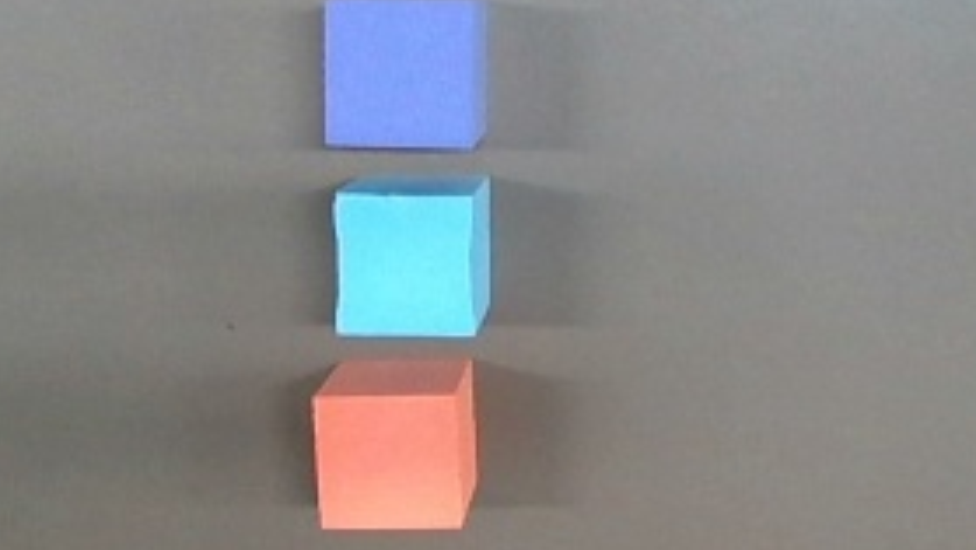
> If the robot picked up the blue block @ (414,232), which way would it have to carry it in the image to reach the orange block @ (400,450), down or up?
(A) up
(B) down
B
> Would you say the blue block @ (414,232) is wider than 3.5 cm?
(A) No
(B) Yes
B
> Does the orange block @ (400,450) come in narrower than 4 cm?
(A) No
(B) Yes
A
